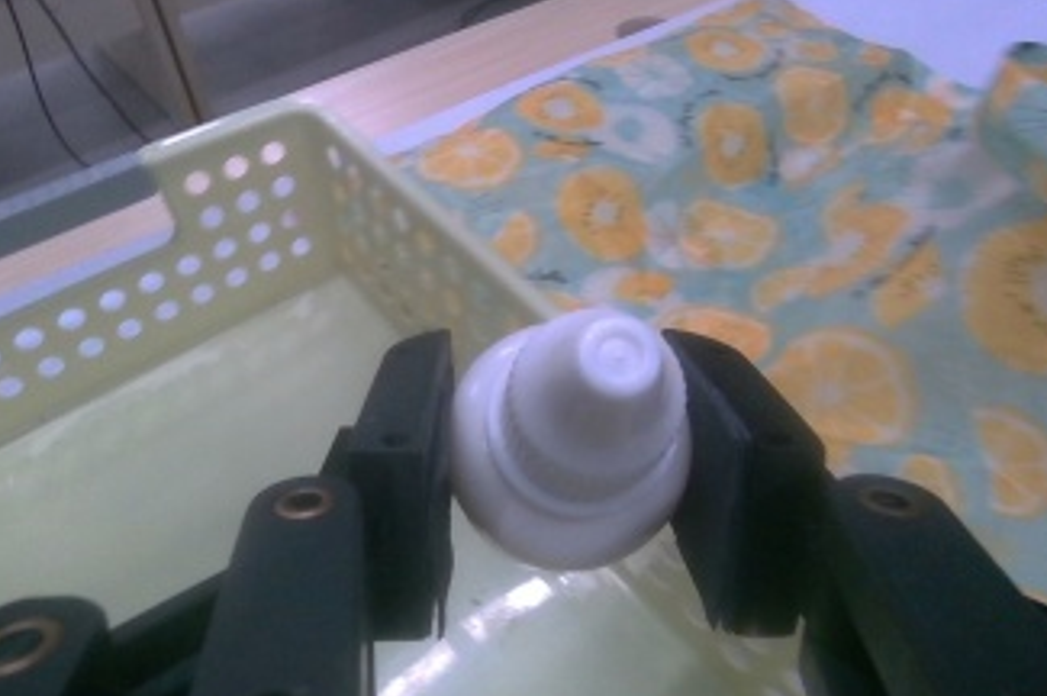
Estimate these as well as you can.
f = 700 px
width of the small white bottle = 0.030m
